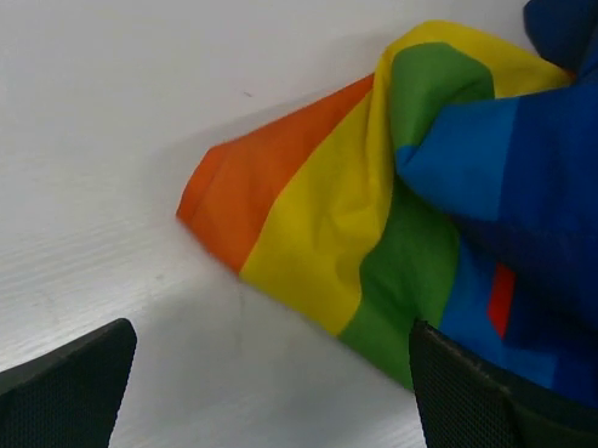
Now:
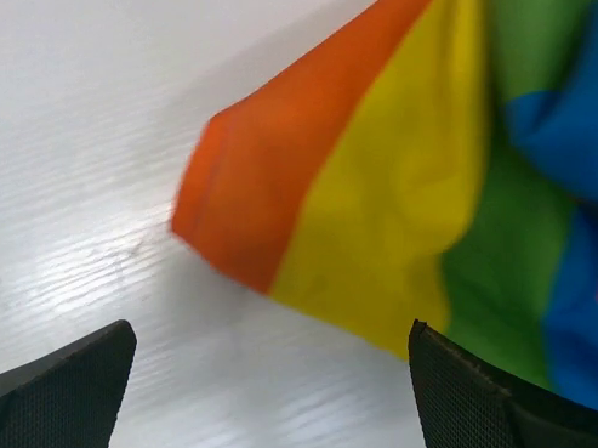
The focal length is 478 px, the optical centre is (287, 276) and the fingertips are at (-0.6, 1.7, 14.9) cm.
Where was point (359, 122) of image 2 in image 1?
[310, 166]
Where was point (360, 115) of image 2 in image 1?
[311, 162]
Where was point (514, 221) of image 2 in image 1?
[415, 246]
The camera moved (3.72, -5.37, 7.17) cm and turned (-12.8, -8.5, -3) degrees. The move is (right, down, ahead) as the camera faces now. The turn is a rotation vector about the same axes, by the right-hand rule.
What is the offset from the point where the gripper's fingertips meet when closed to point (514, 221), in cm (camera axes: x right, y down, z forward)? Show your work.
Same point in image 1: (415, 246)
Lens distortion: small
With the camera's turn undone = (415, 246) rotated by (12.8, 8.5, 3) degrees = (507, 140)
Parallax in y = 140 - 221 = -81 px
Pixels from centre = 140 - 276 = -136 px
Depth = (focal length * move down - pixels from centre * move ahead) / parallax = (478 * (-5.37) - (-136) * 7.17) / (-81) = (-2566.86 - (-975.12)) / (-81) = -1591.74 / (-81) = 19.7 cm
Right of the camera = (x - centre x) * depth / focal length = (514 - 287) * 19.7 / 478 = 9.4 cm
Down from the camera = (y - centre y) * depth / focal length = (221 - 276) * 19.7 / 478 = -2.3 cm
Offset = (right, down, depth) - fingertips = (9.4, -2.3, 19.7) - (-0.6, 1.7, 14.9) = (10.0, -4.0, 4.8) cm
Between the fingers? no
